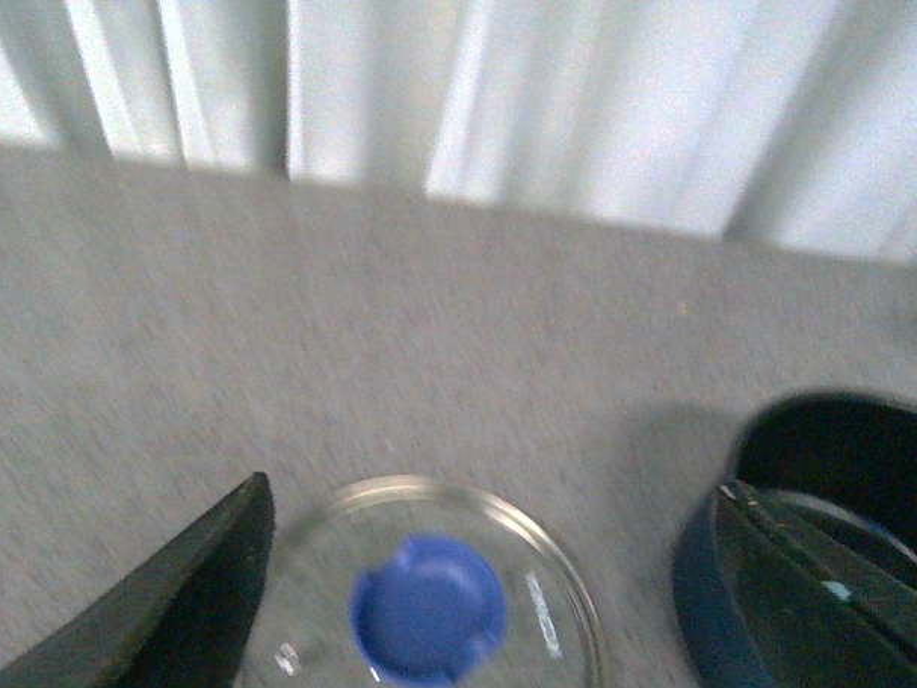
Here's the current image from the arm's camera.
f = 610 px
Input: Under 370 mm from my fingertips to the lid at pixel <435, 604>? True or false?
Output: true
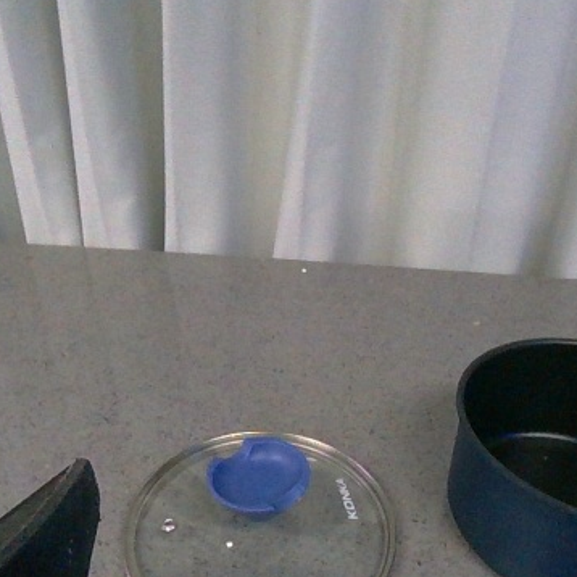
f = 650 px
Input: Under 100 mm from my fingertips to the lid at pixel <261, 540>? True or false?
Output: false
